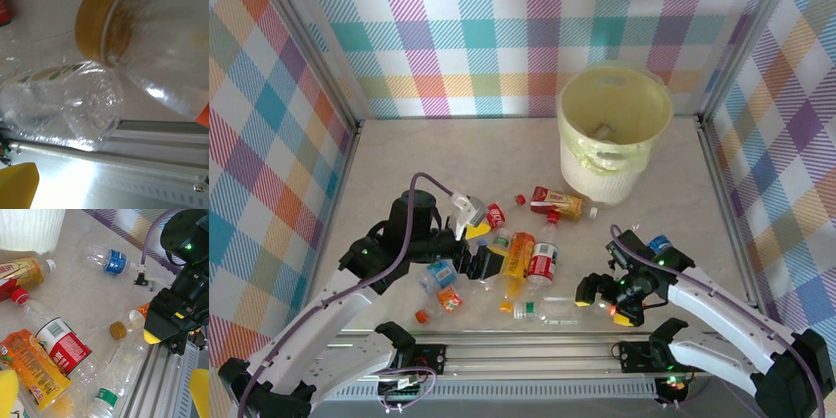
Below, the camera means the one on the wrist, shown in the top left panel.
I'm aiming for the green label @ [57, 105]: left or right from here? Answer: left
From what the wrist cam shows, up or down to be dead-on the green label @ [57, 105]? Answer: up
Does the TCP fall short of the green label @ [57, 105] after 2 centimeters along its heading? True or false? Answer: true
